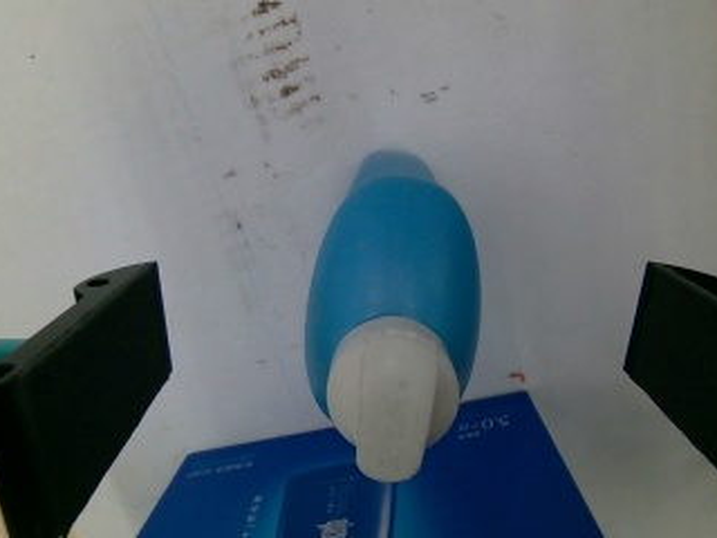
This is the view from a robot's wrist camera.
Q1. closer one? the spot at [162, 209] / the bottle seen at [393, 288]
A1. The bottle seen at [393, 288].

Q2. Give me the depth of the spot at [32, 149].
A2. About 28.9 cm.

Q3. I'd like to know which is nearer the camera: the spot at [449, 332] or the spot at [117, 509].
A3. The spot at [449, 332].

Q4. Please compute the straight-line distance between the spot at [478, 422] and the bottle seen at [393, 288].
A4. About 20.9 cm.

Q5. Tell me the distance from the camera to the spot at [36, 274].
A5. About 31.4 cm.

Q6. The spot at [478, 422] — depth?
A6. About 30.8 cm.

Q7. Depth of the spot at [545, 205] from the viewer?
A7. About 29.3 cm.

